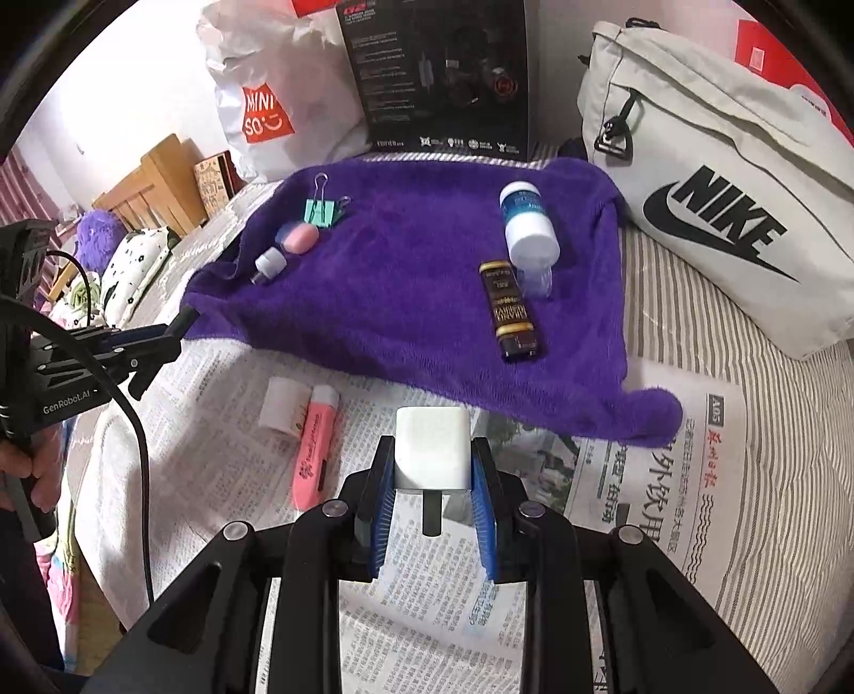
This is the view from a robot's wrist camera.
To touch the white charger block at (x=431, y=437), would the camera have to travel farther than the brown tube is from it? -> No.
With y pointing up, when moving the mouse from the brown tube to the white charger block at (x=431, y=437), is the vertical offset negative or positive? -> Negative.
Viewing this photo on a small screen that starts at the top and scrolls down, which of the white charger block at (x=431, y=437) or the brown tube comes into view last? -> The white charger block.
